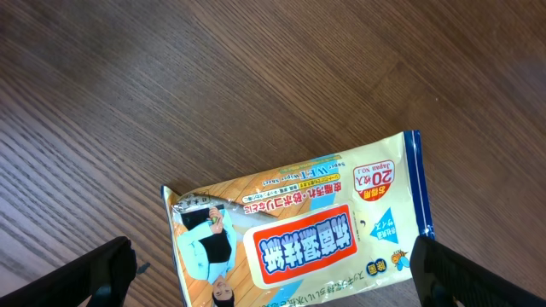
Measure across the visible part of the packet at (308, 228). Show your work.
Physical size ~ 22.5 cm
Edges: (174, 259), (427, 202)
Size in the image = sqrt((427 - 174)**2 + (259 - 202)**2) = 259 px
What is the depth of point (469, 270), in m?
0.069
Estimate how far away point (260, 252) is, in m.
0.210
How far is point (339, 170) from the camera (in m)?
0.227
